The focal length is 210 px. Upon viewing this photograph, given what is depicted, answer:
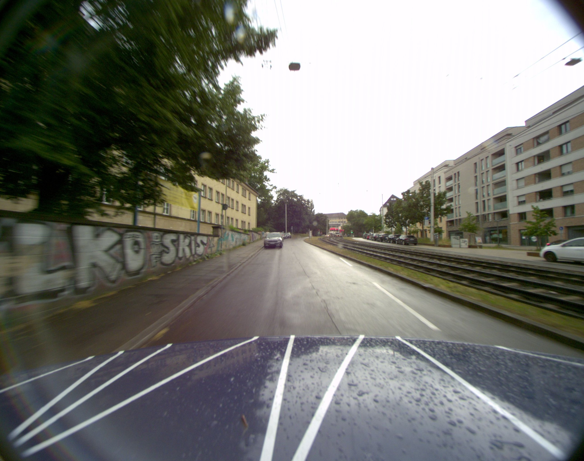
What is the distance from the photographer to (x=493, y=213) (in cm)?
3991

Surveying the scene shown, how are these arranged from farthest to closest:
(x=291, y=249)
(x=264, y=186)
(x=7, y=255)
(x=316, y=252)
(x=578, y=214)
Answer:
(x=264, y=186) → (x=578, y=214) → (x=291, y=249) → (x=316, y=252) → (x=7, y=255)

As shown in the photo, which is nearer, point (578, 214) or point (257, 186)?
point (578, 214)

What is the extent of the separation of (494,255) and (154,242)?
70.6 feet

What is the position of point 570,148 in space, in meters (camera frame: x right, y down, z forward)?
(37.12, -11.22, 27.41)

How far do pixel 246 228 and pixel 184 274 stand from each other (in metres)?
36.4

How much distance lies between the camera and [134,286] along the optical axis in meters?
5.45

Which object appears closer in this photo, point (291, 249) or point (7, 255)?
point (7, 255)

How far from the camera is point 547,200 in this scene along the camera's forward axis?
30305mm

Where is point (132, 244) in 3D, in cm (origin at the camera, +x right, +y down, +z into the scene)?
(-423, 32, 541)

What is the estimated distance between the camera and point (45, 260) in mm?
3433

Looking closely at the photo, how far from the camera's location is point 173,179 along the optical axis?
6358 millimetres

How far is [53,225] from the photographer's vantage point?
3.92 m

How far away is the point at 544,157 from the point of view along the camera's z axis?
106 ft

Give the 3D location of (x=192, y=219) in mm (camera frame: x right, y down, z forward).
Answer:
(-13679, -1770, 27934)

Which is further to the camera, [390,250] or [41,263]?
[390,250]

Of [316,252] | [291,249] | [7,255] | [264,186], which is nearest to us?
[7,255]

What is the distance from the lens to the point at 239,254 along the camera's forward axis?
13928 millimetres

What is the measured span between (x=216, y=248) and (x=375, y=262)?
886 centimetres

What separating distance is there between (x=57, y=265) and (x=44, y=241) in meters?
0.47

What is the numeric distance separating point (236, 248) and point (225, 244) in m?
3.32

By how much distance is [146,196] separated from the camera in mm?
6870

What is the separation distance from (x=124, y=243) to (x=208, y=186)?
2949 cm
